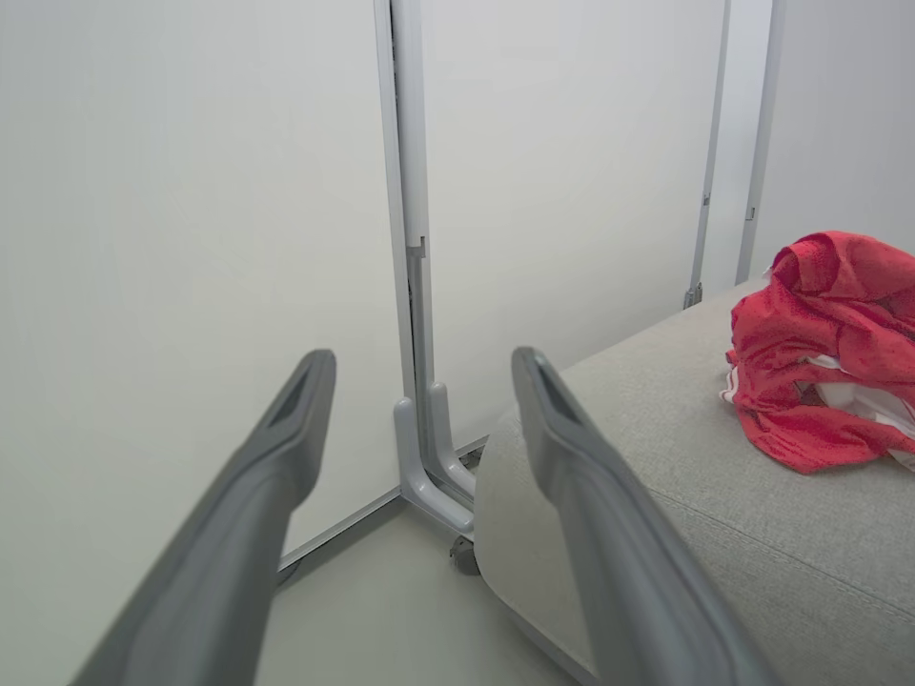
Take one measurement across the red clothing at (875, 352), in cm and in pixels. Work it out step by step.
Physical size ~ 17.0 cm
Opposite edges: (875, 239), (876, 456)
Size in the image = sqrt((876 - 875)**2 + (456 - 239)**2) = 217 px
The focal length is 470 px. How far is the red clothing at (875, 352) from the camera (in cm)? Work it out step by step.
Distance from the camera = focal length * physical size / size in the image = 470 * 17.0 / 217 = 36.8 cm
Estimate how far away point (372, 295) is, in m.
0.695
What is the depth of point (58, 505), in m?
0.478
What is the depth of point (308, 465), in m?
0.087
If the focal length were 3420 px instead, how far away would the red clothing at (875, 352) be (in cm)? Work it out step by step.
Distance from the camera = focal length * physical size / size in the image = 3420 * 17.0 / 217 = 267.9 cm
